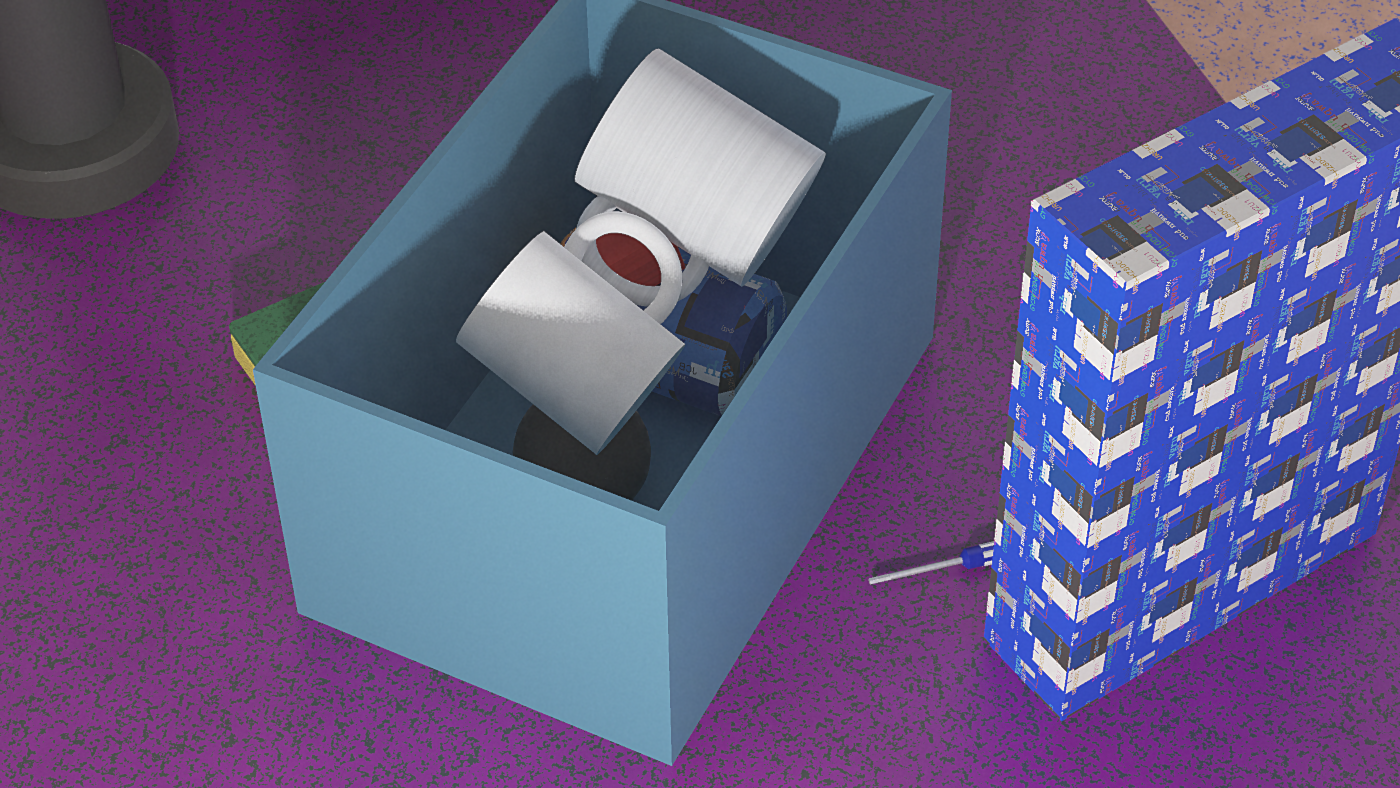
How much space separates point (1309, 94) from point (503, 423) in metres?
0.458

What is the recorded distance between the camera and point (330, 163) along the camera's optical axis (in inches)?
60.56

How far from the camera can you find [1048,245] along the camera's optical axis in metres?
1.104

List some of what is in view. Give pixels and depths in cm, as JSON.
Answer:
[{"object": "mug", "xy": [694, 173], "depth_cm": 129.1}]

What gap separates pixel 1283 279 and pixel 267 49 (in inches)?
27.27

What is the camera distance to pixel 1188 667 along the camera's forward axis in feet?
4.260

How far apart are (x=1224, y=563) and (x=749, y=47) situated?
33.8 cm

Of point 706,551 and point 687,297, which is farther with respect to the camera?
point 687,297

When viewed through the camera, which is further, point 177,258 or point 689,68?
point 177,258

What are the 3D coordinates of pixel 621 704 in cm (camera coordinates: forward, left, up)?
(124.7, 3.5, -13.9)

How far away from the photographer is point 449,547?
1.224 m

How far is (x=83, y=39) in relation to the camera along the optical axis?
1.460 meters

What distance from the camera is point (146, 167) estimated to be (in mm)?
1511

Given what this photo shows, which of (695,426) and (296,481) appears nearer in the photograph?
(296,481)

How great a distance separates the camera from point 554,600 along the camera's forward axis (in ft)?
3.984

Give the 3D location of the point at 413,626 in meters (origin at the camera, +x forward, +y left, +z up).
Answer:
(1.284, 0.132, -0.108)

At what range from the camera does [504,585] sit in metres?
1.225

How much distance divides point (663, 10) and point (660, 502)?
242 mm
